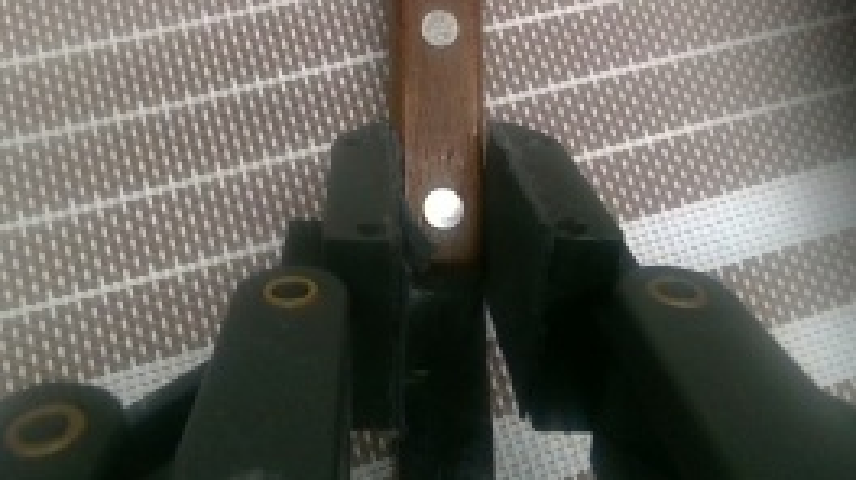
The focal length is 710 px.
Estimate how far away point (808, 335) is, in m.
0.114
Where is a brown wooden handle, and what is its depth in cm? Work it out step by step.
Pixel: (429, 82)
Edge pixels: (389, 26), (480, 25)
Size in the image = √((480 − 389)² + (26 − 25)²) = 91 px
Physical size ≈ 1.3 cm
Depth = focal length × physical size ÷ size in the image = 710 × 1.3 ÷ 91 = 10.1 cm
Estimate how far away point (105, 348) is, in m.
0.103
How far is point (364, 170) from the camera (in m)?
0.087
